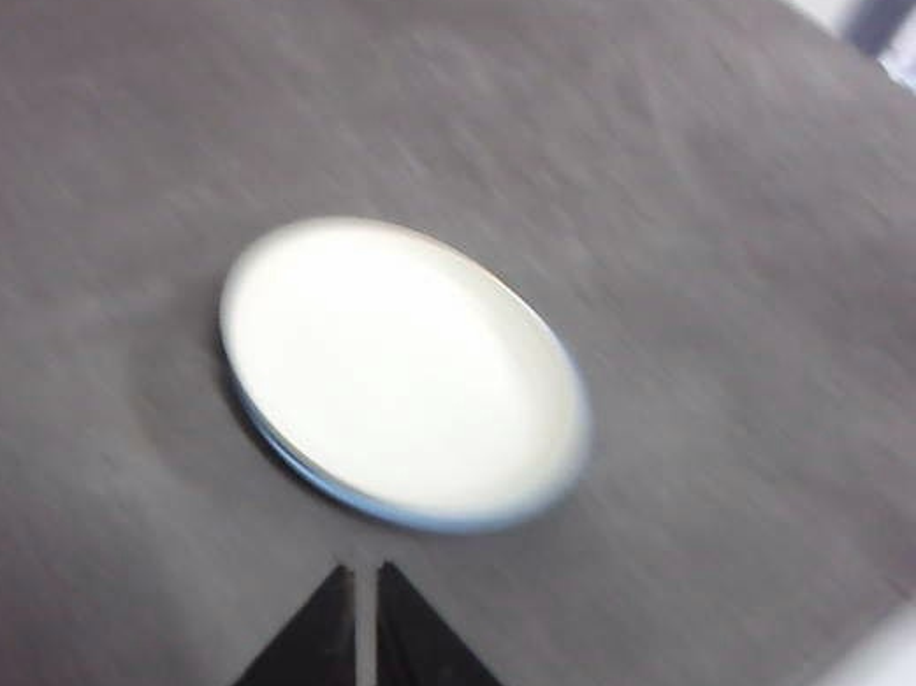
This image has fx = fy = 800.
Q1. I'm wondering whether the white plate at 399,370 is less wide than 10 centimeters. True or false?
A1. False.

